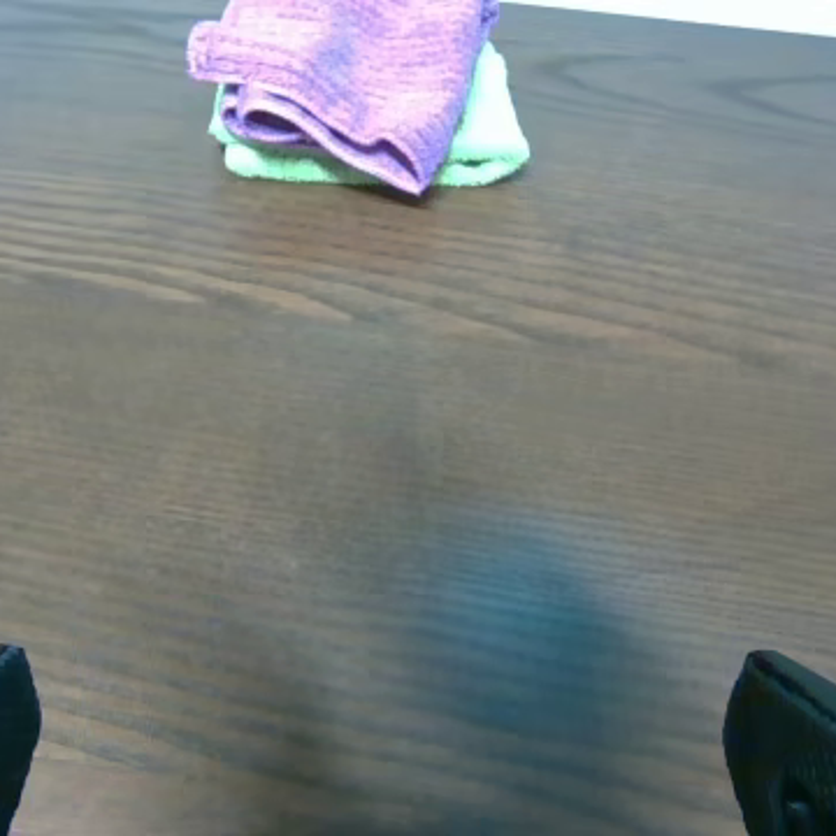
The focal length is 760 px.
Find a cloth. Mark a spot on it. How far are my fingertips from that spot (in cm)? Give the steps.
Where the fingertips would meet: at (367, 686), depth ≈ 9.5 cm
Cloth: at (340, 70), depth ≈ 34.9 cm
Forward = object depth - fingertip depth = 34.9 - 9.5 = 25.4 cm
Right of the fingertips ≈ -1.5 cm
Down from the fingertips ≈ -19.5 cm
Distance = √(forward² + right² + down²) = √(25.4² + (-1.5)² + (-19.5)²) = 32.1 cm
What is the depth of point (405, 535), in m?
0.25
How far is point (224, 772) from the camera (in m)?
0.20
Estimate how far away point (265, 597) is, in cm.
22.9
